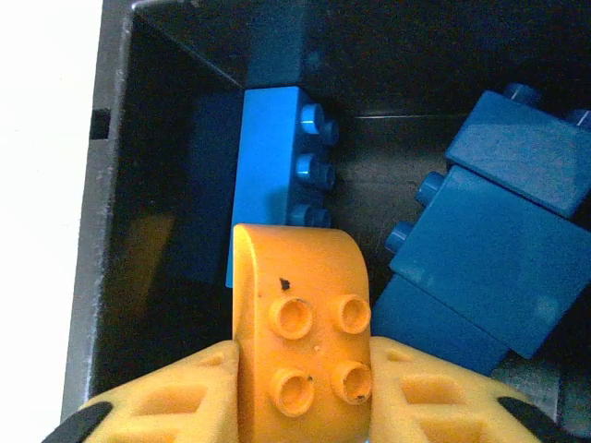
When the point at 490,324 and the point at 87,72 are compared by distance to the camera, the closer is the point at 490,324.
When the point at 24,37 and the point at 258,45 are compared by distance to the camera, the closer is the point at 258,45.
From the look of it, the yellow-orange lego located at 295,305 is 0.077 metres from the camera.
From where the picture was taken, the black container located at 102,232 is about 0.083 metres away.
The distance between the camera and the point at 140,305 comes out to 0.092 metres.
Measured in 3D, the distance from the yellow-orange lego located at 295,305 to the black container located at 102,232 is 0.048 metres.
